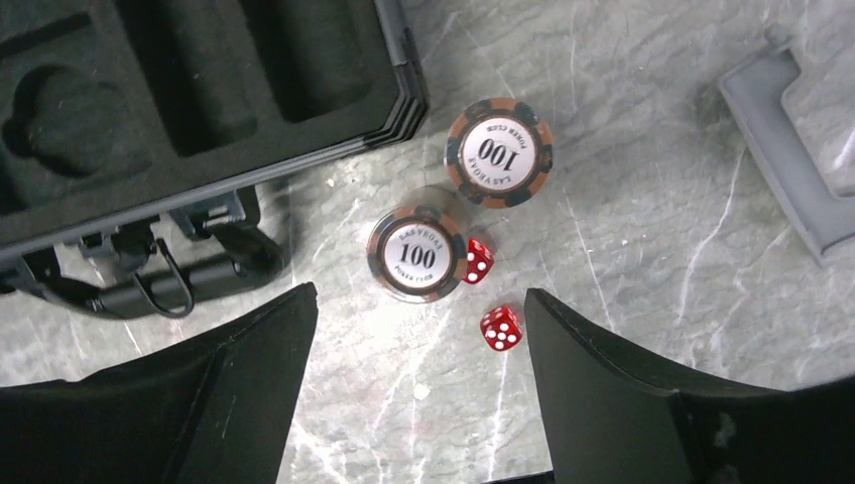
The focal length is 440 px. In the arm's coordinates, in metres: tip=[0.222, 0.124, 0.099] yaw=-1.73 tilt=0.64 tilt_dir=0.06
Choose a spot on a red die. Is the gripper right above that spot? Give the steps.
Red die: pixel (500, 322)
Going straight down, the gripper lands at: (431, 271)
Error right in the picture: about 0.027 m
Error up in the picture: about -0.044 m
Picture right, in the arm's axes = (cos(yaw), sin(yaw)) = (cos(-1.73), sin(-1.73)) = (-0.159, -0.987)
Picture up, in the arm's axes = (-sin(yaw), cos(yaw)) = (0.987, -0.159)
Move = error right * picture right + error up * picture up = 0.027 * (-0.159, -0.987) + (-0.044) * (0.987, -0.159) = (-0.048, -0.020) m
Goal = tip + move = (0.222, 0.124) + (-0.048, -0.020) = (0.174, 0.104) m
Distance to move = sqrt((-0.048)^2 + (-0.020)^2) = 0.052 m
Lined up (within 0.02 m)? 0.052 >= 0.02, so no
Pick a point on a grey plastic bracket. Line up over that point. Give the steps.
Grey plastic bracket: pixel (752, 86)
Going straight down, the gripper lands at: (431, 271)
Error right in the picture: about 0.139 m
Error up in the picture: about 0.075 m
Picture right, in the arm's axes = (cos(yaw), sin(yaw)) = (cos(-1.73), sin(-1.73)) = (-0.159, -0.987)
Picture up, in the arm's axes = (-sin(yaw), cos(yaw)) = (0.987, -0.159)
Move = error right * picture right + error up * picture up = 0.139 * (-0.159, -0.987) + 0.075 * (0.987, -0.159) = (0.052, -0.149) m
Goal = tip + move = (0.222, 0.124) + (0.052, -0.149) = (0.274, -0.025) m
Distance to move = sqrt(0.052^2 + (-0.149)^2) = 0.158 m
Lined up before the move (within 0.02 m)? 0.158 >= 0.02, so no
